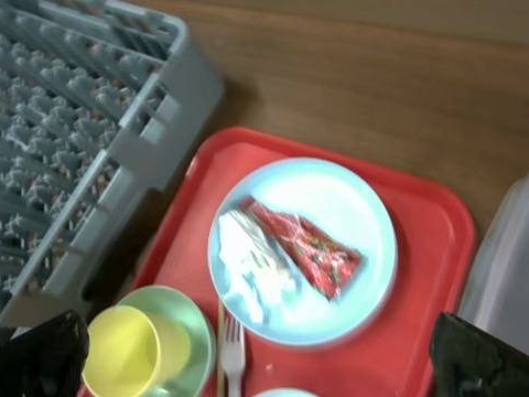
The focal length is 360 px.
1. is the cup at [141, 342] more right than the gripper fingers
nope
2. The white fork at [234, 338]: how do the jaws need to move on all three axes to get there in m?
left 0.026 meters; down 0.200 meters; forward 0.190 meters
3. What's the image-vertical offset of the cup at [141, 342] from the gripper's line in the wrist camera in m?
down 0.185 meters
